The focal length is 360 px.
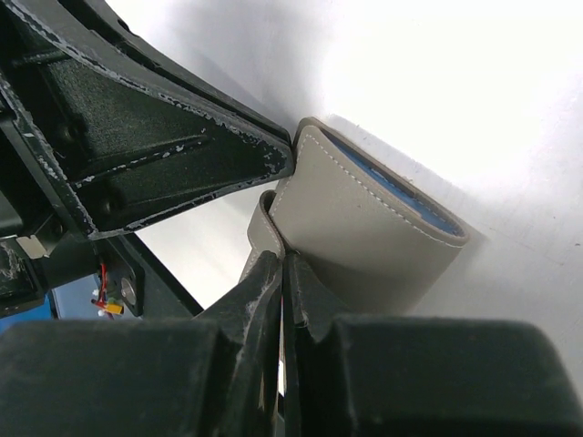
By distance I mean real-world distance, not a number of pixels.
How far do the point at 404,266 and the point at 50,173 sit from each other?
0.120m

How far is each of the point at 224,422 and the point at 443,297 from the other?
0.109 metres

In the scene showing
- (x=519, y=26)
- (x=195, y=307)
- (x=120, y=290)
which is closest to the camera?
(x=519, y=26)

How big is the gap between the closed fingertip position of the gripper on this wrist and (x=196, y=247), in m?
0.119

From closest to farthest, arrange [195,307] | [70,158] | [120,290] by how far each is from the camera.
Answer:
[70,158]
[195,307]
[120,290]

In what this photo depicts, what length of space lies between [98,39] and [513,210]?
0.139 m

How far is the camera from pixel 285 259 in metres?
0.139

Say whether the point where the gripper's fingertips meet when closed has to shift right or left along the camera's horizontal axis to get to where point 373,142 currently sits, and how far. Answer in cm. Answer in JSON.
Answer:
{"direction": "right", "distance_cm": 3.2}

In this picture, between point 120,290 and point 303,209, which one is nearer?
point 303,209

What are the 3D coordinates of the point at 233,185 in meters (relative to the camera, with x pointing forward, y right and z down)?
(0.137, -0.024, -0.013)

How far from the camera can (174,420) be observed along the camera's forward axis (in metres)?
0.025

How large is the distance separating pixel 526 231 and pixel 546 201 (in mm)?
11

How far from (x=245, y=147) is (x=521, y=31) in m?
0.089

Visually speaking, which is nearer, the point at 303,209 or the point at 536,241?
the point at 536,241

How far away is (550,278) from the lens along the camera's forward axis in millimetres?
103

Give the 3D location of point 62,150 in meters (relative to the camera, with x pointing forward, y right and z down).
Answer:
(0.111, -0.075, -0.022)

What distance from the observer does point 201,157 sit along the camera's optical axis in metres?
0.127

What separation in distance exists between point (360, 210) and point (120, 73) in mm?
88

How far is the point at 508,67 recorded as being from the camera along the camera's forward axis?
0.095 meters

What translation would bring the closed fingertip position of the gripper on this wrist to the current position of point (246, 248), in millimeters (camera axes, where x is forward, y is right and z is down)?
(57, -26, -1)

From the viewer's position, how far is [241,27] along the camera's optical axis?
0.156 m

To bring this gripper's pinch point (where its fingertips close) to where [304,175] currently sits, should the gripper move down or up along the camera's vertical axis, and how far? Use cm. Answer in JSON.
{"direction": "up", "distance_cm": 3.5}

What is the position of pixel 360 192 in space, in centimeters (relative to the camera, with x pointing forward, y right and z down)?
(12.0, 2.2, -0.9)

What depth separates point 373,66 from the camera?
0.395ft

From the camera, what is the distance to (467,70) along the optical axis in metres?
0.102

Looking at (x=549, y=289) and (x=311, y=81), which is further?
(x=311, y=81)

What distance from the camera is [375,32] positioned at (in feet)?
0.383
